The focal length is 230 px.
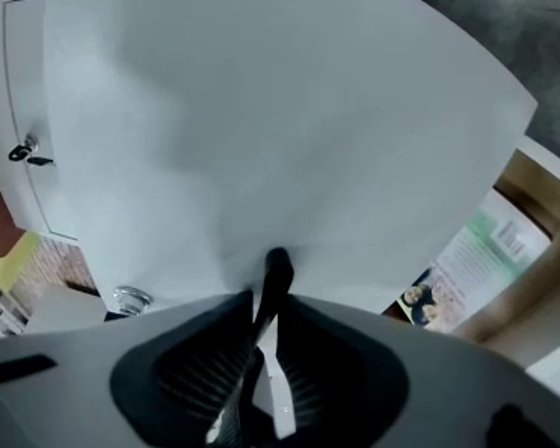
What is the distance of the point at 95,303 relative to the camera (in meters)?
1.248

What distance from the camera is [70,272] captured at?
3.913 ft

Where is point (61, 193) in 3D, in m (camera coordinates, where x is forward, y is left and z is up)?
(0.206, 0.263, 0.026)

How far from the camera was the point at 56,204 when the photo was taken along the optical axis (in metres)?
0.216

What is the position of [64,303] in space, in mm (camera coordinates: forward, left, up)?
(1145, 1407, -596)

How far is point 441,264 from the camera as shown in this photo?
273 mm

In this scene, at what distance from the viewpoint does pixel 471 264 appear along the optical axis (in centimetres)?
23.6

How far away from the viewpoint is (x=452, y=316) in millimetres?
259

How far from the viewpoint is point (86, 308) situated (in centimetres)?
119.9

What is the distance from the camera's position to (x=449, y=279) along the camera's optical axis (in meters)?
0.264

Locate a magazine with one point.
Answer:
(474, 261)

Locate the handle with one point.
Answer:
(273, 279)
